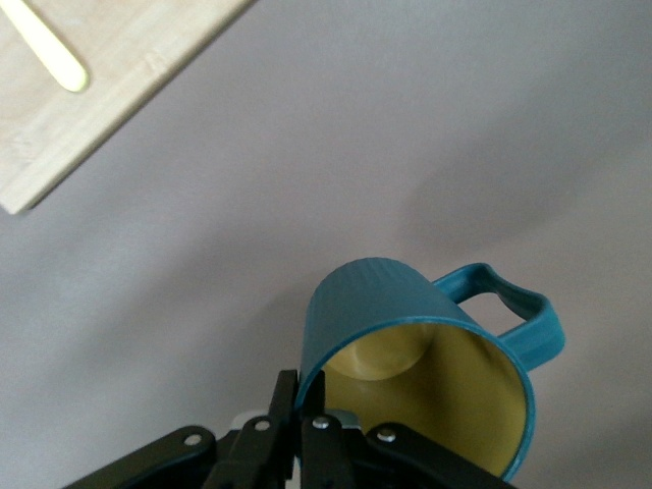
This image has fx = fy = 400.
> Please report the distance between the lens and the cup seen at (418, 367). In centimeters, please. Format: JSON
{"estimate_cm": 21.3}
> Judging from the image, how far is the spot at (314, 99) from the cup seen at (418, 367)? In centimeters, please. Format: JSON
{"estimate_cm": 22.3}
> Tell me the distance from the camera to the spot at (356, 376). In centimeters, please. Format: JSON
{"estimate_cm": 21.5}
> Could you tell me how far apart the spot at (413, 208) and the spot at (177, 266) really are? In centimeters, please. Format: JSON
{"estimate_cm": 21.6}
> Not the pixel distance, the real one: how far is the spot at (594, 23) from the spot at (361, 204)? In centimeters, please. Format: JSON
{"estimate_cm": 22.7}
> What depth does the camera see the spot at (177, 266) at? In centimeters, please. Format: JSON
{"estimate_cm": 35.3}
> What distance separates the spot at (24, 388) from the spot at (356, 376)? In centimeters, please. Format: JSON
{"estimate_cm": 36.9}
